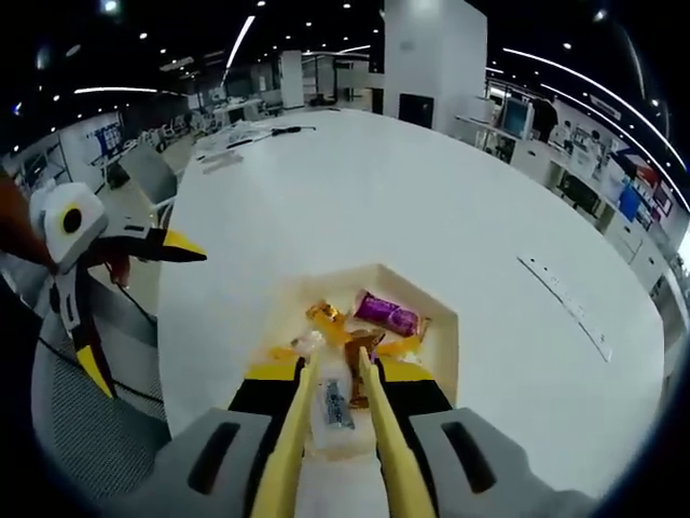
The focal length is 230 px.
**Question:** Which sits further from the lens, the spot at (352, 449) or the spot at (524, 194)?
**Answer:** the spot at (524, 194)

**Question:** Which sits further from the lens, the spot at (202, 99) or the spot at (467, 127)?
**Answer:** the spot at (202, 99)

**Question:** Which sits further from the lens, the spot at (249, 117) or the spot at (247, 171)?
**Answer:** the spot at (249, 117)

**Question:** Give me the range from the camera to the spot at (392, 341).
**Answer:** 216 mm

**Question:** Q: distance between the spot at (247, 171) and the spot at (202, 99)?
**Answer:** 6240 mm

